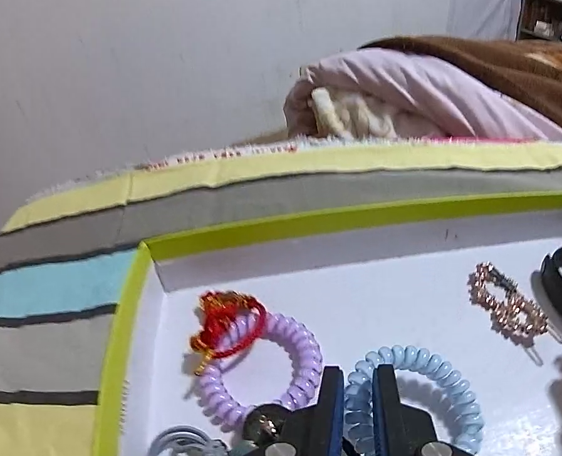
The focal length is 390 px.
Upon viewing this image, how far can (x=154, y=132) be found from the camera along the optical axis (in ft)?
3.638

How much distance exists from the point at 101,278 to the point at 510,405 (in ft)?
0.731

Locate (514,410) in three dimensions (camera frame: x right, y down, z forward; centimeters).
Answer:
(9.1, 7.2, 11.9)

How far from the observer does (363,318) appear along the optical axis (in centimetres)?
16.7

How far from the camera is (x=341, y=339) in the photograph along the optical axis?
15.9 centimetres

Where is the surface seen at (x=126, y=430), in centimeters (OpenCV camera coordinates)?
(-5.9, 6.9, 11.7)

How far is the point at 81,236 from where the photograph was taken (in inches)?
9.77

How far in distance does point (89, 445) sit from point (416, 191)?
23.8 cm

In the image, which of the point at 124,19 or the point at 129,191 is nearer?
the point at 129,191

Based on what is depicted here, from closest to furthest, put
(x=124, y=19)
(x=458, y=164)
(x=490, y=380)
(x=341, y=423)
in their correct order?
(x=341, y=423), (x=490, y=380), (x=458, y=164), (x=124, y=19)

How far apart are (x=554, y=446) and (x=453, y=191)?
0.178 meters

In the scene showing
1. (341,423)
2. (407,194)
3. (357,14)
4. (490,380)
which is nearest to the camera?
(341,423)

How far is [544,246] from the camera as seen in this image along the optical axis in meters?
0.189

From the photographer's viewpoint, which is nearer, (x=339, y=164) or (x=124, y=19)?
(x=339, y=164)

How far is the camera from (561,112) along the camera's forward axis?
0.430 metres

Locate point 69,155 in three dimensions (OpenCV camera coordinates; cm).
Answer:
(-62.1, -22.4, 98.8)

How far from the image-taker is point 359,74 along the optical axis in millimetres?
525

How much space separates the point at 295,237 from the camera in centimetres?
18.7

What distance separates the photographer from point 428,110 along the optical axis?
1.520 feet

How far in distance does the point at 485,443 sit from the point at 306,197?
0.179 metres

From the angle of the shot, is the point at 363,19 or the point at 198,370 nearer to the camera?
the point at 198,370

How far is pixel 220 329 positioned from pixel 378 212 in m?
0.093

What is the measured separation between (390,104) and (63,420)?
51.4 cm
